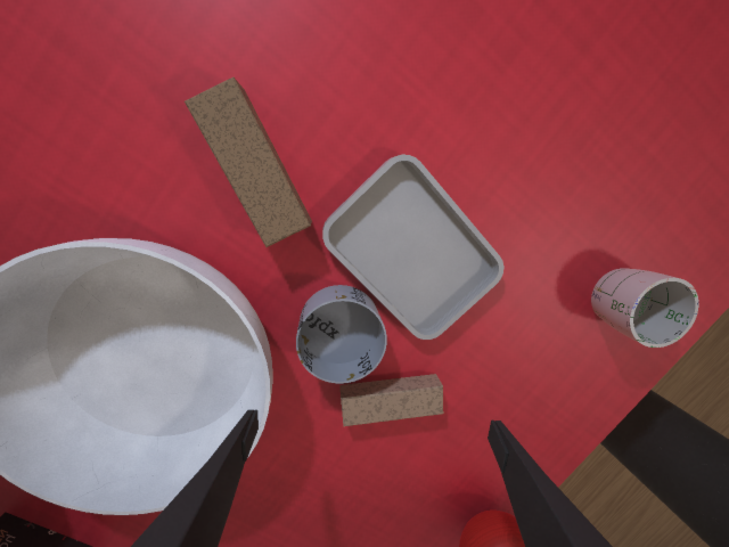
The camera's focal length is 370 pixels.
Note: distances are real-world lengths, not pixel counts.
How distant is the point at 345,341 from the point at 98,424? Around 16 cm.
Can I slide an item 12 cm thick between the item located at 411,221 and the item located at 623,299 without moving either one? No.
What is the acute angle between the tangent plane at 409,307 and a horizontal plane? Around 0°.
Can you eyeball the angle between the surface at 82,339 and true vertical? Around 90°.
